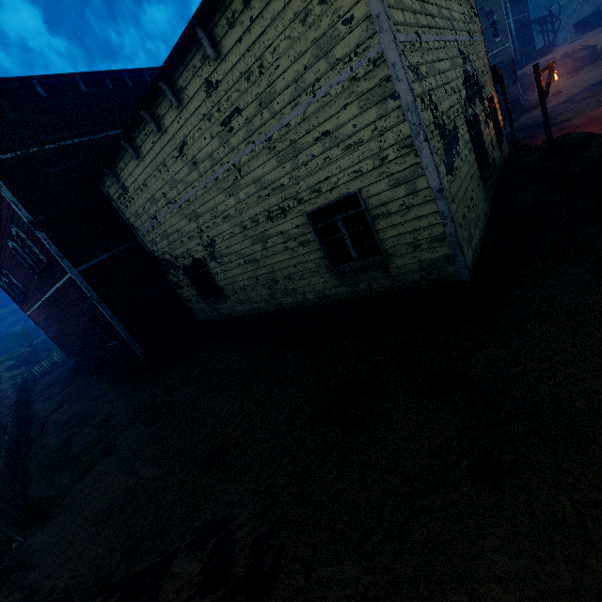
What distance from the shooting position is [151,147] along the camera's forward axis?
7.93 metres

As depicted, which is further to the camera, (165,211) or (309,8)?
(165,211)

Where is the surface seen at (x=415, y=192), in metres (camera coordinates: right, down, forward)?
(1.95, -1.85, 5.14)

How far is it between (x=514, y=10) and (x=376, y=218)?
46.8 m

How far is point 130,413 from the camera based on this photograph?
10.6 m

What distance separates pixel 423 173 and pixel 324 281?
331 centimetres

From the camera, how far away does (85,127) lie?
11516 mm

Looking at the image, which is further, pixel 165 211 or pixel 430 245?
pixel 165 211

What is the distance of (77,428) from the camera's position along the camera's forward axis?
11.7 metres

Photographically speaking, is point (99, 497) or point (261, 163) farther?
point (99, 497)

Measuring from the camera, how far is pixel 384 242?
5977 millimetres

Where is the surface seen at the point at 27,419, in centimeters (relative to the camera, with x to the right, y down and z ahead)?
(-1464, 632, 1612)

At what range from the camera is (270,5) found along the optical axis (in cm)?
469

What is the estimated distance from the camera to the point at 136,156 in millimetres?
8320

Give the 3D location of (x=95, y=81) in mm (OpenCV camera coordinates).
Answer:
(-8172, -8733, 11969)

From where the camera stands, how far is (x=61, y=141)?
429 inches

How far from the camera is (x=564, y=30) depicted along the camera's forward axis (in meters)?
43.8

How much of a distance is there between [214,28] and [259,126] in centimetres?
167

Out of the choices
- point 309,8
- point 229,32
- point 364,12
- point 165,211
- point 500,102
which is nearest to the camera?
point 364,12

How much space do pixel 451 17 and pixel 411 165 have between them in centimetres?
538

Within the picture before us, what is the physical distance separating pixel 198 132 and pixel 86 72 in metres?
9.02

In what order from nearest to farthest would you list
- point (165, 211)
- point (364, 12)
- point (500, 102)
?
1. point (364, 12)
2. point (165, 211)
3. point (500, 102)

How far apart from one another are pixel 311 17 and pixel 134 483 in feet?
31.9
